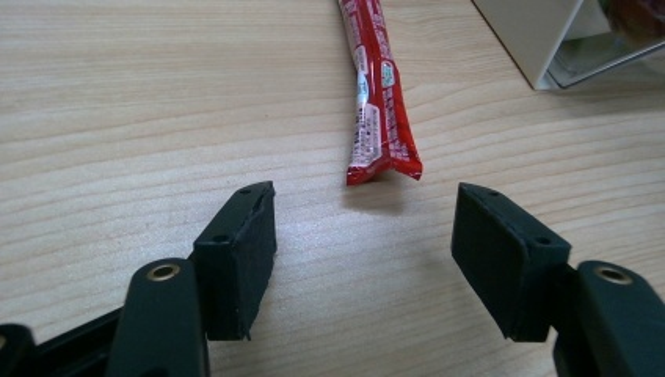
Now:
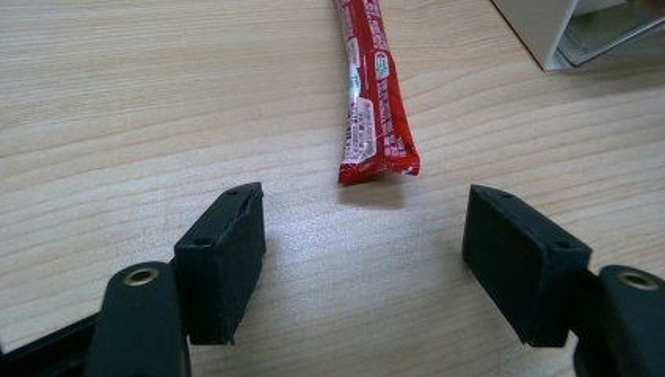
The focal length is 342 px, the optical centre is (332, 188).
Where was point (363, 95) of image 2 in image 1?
[370, 101]
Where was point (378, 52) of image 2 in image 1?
[385, 61]
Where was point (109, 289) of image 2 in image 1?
[132, 284]
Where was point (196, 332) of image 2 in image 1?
[214, 328]
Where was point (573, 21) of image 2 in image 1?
[562, 45]
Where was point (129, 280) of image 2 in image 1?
[152, 275]
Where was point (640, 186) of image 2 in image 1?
[619, 201]
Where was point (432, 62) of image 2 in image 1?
[431, 74]
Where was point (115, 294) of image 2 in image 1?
[138, 289]
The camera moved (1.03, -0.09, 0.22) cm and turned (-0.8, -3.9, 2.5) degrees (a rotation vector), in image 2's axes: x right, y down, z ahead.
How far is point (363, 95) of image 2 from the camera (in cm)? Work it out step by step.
Match in image 1: (370, 101)
Lens distortion: small
Corrected for the turn = (370, 101) rotated by (0.8, 3.9, -2.5) degrees = (390, 93)
Disparity in x = 390 - 363 = 27 px
Pixels from centre = 390 - 332 = 58 px
Depth = (focal length * move right - pixels from centre * move ahead) / disparity = (342 * 1.03 - 58 * 0.22) / 27 = (352.26 - 12.76) / 27 = 339.5 / 27 = 12.6 cm
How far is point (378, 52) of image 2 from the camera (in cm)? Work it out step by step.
Match in image 1: (385, 61)
Lens distortion: small
Corrected for the turn = (385, 61) rotated by (0.8, 3.9, -2.5) degrees = (404, 51)
Disparity in x = 404 - 378 = 26 px
Pixels from centre = 404 - 332 = 72 px
Depth = (focal length * move right - pixels from centre * move ahead) / disparity = (342 * 1.03 - 72 * 0.22) / 26 = (352.26 - 15.84) / 26 = 336.42 / 26 = 12.9 cm
